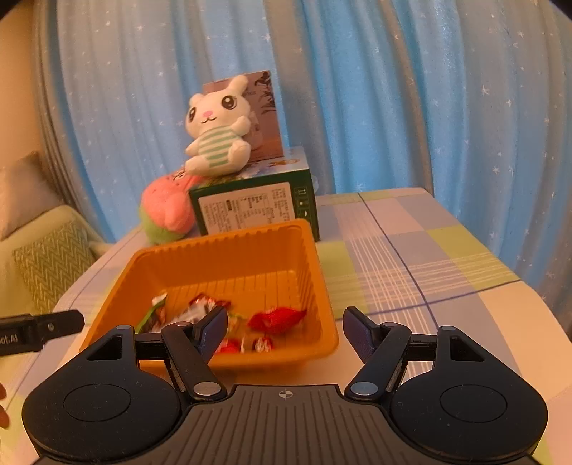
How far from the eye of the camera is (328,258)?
403mm

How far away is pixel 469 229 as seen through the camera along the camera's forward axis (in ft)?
2.21

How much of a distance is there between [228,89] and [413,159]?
1.511ft

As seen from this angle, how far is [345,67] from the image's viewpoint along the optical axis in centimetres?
59.9

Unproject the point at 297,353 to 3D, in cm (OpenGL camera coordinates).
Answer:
(0.9, -9.3, -19.2)

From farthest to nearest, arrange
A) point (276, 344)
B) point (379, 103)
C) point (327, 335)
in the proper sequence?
1. point (379, 103)
2. point (276, 344)
3. point (327, 335)

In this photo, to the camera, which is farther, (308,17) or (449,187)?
(449,187)

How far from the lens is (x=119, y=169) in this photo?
3.290 ft

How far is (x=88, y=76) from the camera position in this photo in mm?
794

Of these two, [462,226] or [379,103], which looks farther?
[379,103]

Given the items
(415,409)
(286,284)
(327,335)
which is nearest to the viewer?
(415,409)

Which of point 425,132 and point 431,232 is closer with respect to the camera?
point 431,232

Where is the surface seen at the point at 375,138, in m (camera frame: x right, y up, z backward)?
(0.244, 0.259, -0.677)

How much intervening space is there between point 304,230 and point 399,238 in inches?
7.12

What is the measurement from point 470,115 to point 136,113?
3.559 feet

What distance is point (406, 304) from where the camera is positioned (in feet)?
0.95

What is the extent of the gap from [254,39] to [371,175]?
51.7cm

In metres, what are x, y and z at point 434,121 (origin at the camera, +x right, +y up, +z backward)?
(0.373, 0.285, -0.560)

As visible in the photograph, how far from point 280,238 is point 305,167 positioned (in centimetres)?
12.4

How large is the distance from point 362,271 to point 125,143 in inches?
40.69

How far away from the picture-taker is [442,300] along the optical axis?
278 mm

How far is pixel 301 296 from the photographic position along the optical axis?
1.047 feet

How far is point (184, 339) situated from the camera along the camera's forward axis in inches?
3.17
